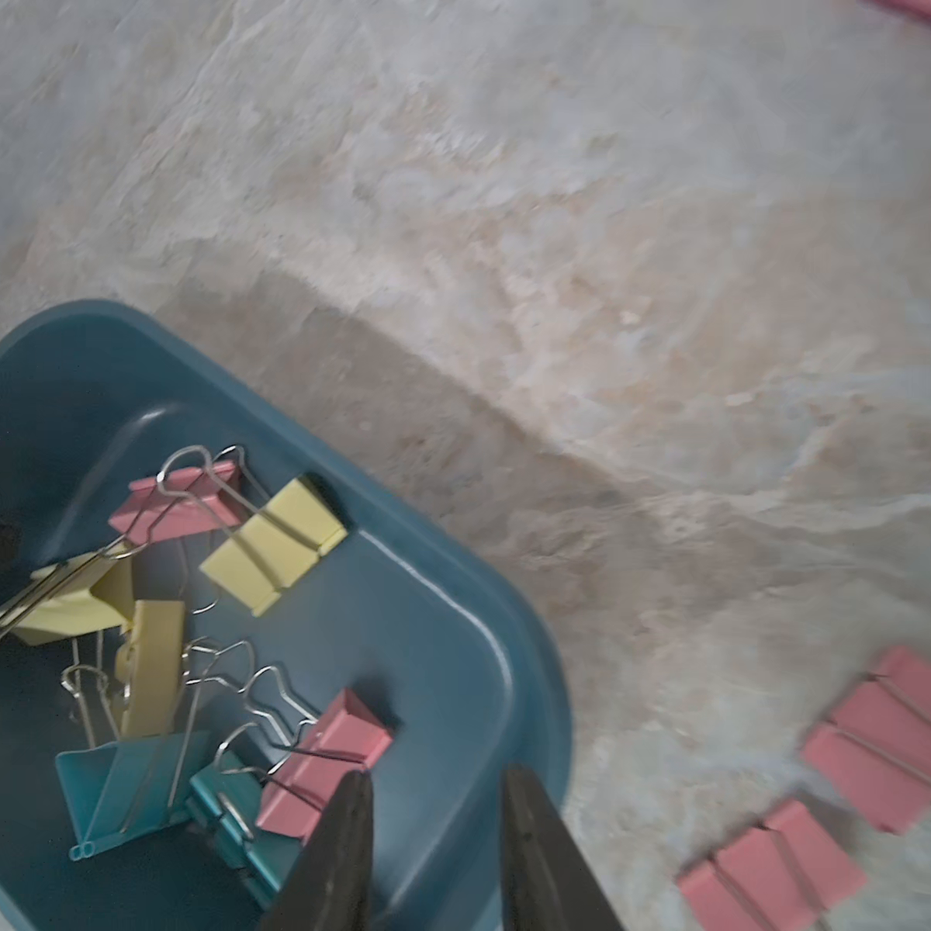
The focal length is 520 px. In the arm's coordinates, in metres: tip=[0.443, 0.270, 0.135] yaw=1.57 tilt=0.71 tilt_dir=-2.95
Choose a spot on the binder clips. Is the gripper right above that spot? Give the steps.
Binder clips: at (275, 556)
Where the gripper would land: (486, 704)
Offset right in the image ≈ -0.083 m
Offset up in the image ≈ 0.053 m
Image right, in the arm's axes = (cos(yaw), sin(yaw)) = (cos(1.57), sin(1.57)) = (0.001, 1.000)
Image up, in the arm's axes = (-sin(yaw), cos(yaw)) = (-1.000, 0.001)
Move = offset right × image right + offset up × image up = -0.083 × (0.001, 1.000) + 0.053 × (-1.000, 0.001) = (-0.053, -0.083) m
Goal = tip + move = (0.443, 0.270) + (-0.053, -0.083) = (0.390, 0.187) m
Distance to move = √((-0.053)² + (-0.083)²) = 0.098 m
Lined up (within 0.02 m)? 0.098 ≥ 0.02, so no
